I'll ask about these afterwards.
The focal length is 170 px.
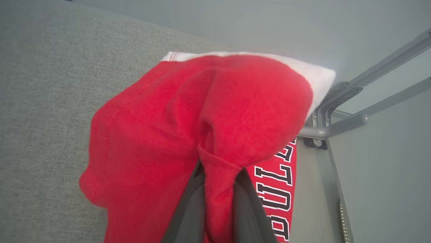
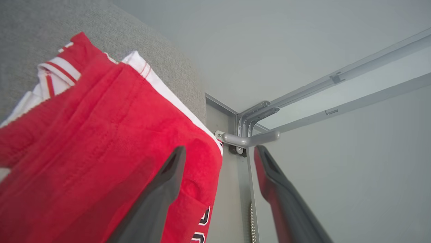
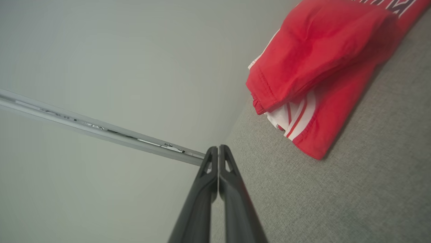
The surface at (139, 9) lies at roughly 576 millimeters from the camera.
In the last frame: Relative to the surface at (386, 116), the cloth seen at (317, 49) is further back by 68 millimeters.
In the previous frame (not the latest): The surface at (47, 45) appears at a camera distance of 156 millimeters.
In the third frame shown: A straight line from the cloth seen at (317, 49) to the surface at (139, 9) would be 589 millimeters long.
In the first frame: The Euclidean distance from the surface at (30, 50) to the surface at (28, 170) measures 142 millimeters.
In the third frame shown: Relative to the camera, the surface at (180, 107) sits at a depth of 701 millimeters.
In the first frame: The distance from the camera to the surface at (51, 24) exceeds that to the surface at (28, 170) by 76 millimeters.
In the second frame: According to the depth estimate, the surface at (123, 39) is 221 millimeters from the camera.
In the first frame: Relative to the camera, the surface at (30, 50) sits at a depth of 191 millimeters.
